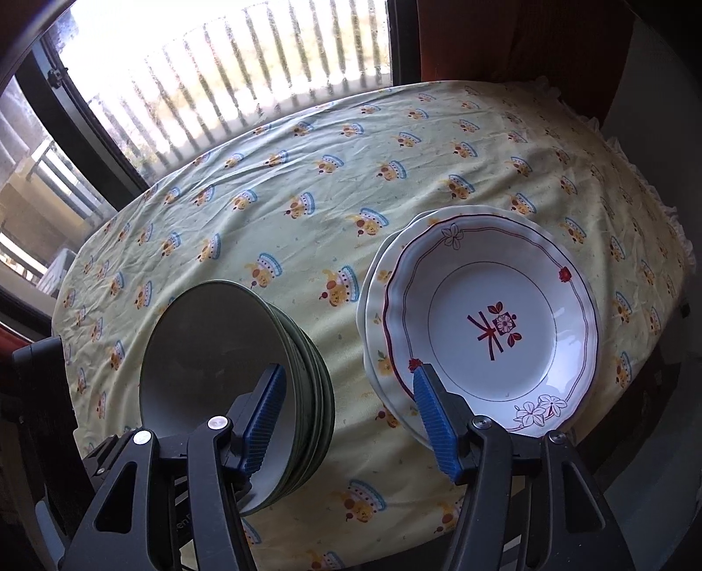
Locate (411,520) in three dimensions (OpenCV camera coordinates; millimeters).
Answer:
(49, 173, 157)

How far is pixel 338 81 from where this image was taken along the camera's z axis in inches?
62.05

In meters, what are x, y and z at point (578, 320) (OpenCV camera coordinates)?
(0.183, 0.016, 0.157)

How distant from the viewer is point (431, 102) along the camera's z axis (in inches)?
14.41

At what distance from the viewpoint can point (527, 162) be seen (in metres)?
0.279

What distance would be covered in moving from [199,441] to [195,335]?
10.6 cm

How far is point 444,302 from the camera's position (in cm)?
19.9

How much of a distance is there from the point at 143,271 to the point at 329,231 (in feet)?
0.870

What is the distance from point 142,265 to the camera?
0.297 m

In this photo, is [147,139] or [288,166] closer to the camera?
[288,166]

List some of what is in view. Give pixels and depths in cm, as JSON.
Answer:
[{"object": "tablecloth", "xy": [307, 228], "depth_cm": 27.7}]

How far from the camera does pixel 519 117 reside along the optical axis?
33.7 centimetres

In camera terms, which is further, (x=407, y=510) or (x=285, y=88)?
(x=285, y=88)

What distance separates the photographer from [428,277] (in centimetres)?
19.5

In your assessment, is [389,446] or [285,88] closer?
[389,446]

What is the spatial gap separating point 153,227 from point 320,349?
0.333m

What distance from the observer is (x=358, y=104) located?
14.83 inches

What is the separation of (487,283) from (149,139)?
7.549 feet
